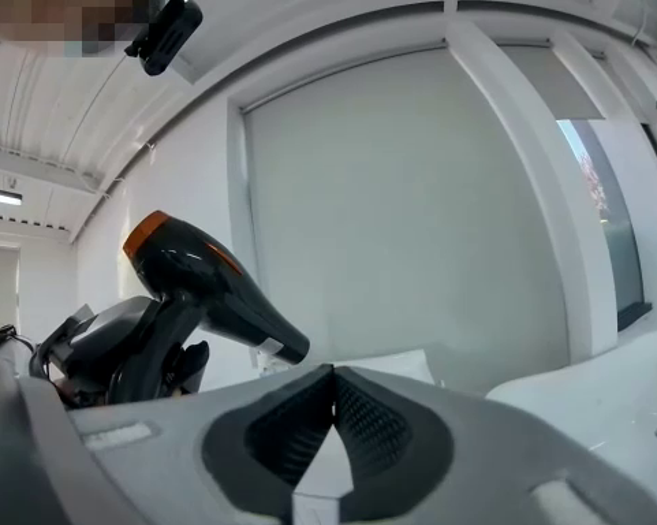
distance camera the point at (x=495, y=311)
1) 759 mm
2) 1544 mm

1) 759 mm

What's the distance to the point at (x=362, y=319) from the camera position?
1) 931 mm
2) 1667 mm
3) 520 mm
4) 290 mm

1) 931 mm

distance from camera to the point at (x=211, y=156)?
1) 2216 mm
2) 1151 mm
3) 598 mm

2) 1151 mm

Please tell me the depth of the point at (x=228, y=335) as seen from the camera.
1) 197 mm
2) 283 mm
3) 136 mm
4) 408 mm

1) 197 mm

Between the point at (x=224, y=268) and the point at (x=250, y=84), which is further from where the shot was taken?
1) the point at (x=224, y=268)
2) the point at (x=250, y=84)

2) the point at (x=250, y=84)

